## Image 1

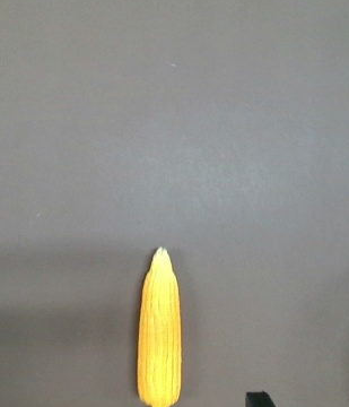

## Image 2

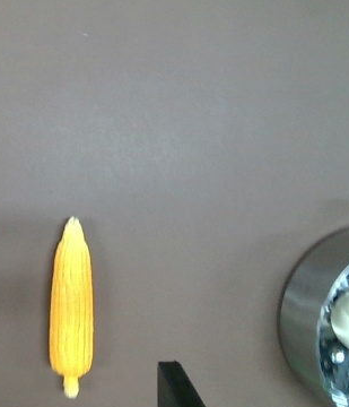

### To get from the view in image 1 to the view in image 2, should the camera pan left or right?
right

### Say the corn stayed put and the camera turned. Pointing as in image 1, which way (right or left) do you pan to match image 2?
right

